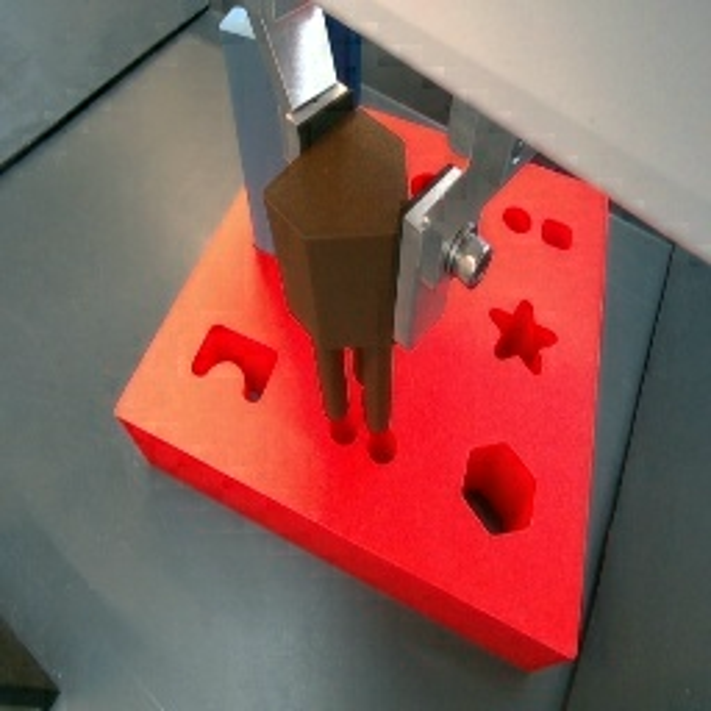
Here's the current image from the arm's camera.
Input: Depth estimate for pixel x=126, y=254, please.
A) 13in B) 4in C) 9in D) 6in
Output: A)
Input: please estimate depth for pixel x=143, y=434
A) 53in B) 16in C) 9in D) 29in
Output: C)
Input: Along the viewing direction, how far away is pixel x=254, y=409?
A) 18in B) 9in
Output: B)
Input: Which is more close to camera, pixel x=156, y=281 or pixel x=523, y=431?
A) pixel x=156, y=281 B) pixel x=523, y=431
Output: B)
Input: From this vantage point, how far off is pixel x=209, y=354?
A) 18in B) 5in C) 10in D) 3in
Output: C)
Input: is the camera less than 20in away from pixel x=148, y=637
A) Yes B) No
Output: A)
